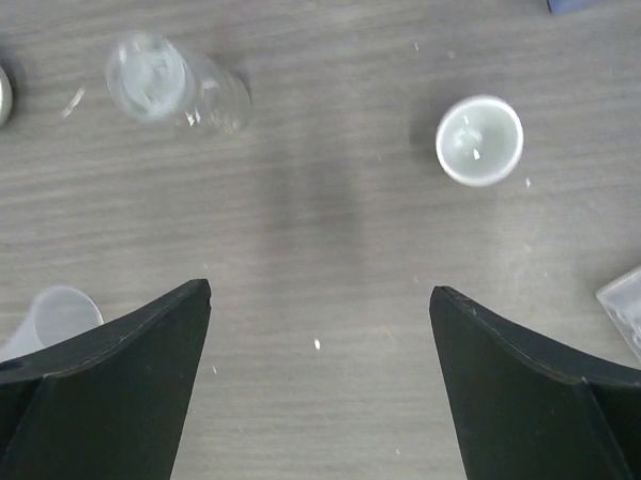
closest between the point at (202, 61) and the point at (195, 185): the point at (202, 61)
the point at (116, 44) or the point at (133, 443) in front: the point at (133, 443)
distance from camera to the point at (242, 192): 28 centimeters
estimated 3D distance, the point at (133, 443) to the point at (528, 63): 27 centimeters
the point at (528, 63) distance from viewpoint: 25 centimeters
